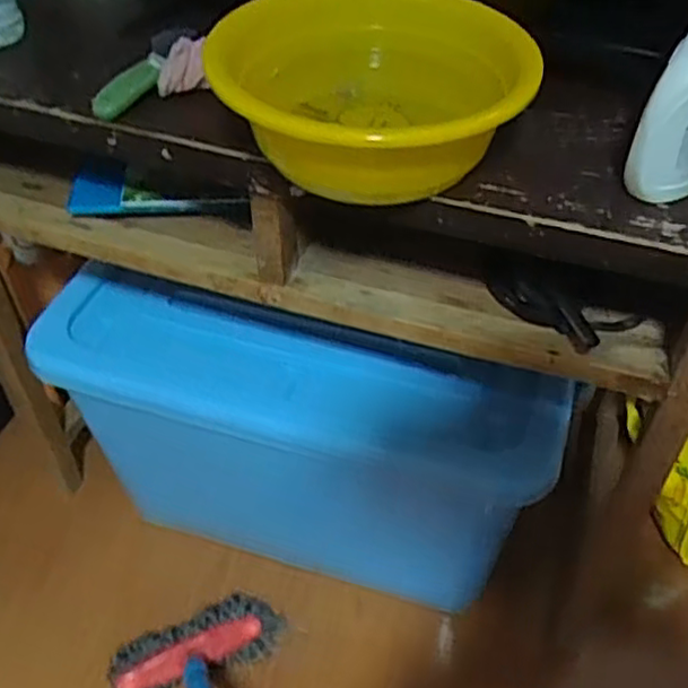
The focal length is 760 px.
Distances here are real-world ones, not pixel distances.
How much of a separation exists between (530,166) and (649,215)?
0.384 ft

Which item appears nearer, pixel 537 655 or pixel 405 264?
pixel 405 264

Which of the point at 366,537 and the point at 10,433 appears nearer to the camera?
the point at 366,537

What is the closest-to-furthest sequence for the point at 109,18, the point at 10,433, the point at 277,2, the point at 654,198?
1. the point at 654,198
2. the point at 277,2
3. the point at 109,18
4. the point at 10,433

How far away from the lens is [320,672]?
115.7 cm

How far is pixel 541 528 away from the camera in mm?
1273

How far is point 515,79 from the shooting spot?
0.712m

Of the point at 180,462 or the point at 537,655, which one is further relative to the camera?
the point at 537,655

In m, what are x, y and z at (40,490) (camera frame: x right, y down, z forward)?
(-0.536, 0.259, 1.396)

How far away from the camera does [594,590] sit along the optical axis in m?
1.313

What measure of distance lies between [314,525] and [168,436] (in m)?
0.265

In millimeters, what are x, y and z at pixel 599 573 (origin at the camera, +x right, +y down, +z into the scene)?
(449, 403, 1317)

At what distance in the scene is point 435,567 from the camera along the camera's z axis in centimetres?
113.4

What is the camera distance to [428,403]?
92.8 centimetres

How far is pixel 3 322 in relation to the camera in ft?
3.625

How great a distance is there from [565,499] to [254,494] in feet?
1.778

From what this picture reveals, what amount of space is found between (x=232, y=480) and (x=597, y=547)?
0.663 m

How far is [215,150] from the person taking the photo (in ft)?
2.361

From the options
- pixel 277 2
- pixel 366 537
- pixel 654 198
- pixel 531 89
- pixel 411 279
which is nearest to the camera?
pixel 531 89

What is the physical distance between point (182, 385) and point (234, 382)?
63mm

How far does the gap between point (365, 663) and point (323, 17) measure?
0.916 m

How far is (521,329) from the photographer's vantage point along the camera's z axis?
762 millimetres

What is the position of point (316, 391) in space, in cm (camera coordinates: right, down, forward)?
(-3.3, 5.9, 95.2)
